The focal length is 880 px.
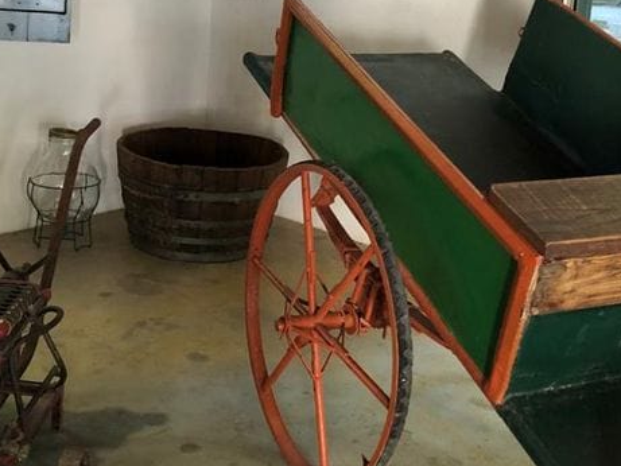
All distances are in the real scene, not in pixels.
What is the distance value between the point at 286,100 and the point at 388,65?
1.57 feet

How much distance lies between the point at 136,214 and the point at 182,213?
0.81ft

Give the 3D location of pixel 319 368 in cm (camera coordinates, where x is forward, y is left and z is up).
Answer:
(243, -2, -36)

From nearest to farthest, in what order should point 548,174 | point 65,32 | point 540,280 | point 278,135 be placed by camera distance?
point 540,280 → point 548,174 → point 65,32 → point 278,135

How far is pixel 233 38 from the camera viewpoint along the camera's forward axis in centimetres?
435

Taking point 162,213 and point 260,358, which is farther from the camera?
point 162,213

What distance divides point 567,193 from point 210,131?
2.67 meters

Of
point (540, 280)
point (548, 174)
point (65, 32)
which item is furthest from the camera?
point (65, 32)

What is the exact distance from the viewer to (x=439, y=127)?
2.63 meters

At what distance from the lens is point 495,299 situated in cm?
169

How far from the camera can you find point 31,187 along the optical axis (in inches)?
155

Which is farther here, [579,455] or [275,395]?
[275,395]

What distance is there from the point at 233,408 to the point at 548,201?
1.45 metres

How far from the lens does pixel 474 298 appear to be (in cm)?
177

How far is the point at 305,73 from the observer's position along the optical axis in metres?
2.46

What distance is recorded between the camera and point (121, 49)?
409cm

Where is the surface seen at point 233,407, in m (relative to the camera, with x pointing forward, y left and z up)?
(2.80, 0.24, -0.54)

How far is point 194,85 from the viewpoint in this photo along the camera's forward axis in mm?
4436

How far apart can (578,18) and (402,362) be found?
1.26 m

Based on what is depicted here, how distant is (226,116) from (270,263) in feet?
3.05

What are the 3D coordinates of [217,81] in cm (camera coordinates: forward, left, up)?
(445, 48, 78)

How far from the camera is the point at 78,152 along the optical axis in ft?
8.66

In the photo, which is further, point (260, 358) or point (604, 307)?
point (260, 358)
